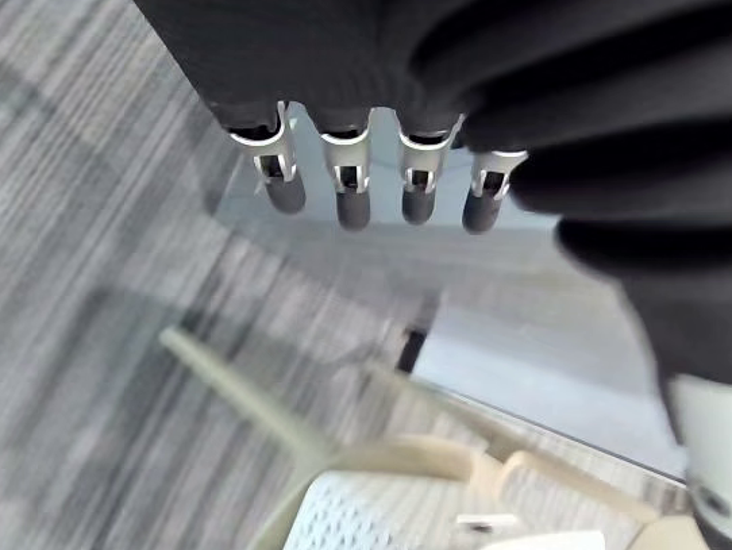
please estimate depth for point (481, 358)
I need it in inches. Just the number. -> 31.4
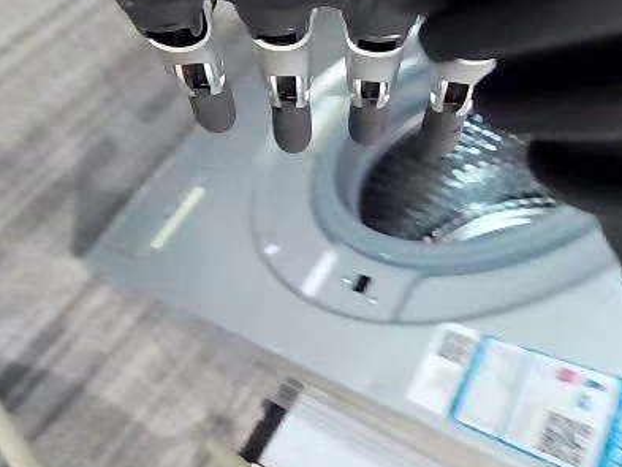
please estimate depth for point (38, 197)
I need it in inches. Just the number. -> 25.4
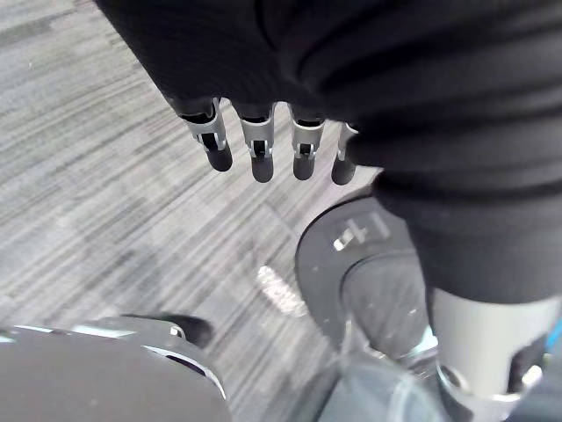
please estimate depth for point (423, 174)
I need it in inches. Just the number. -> 3.0
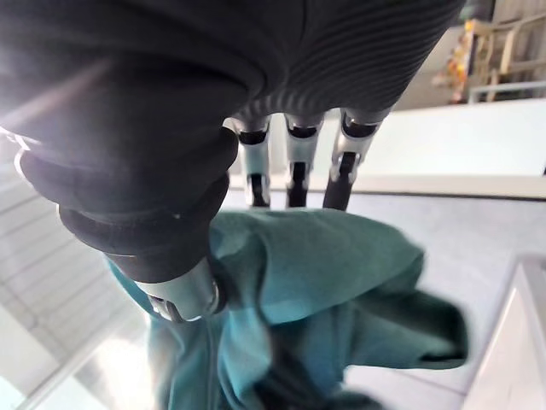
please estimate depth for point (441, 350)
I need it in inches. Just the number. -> 4.1
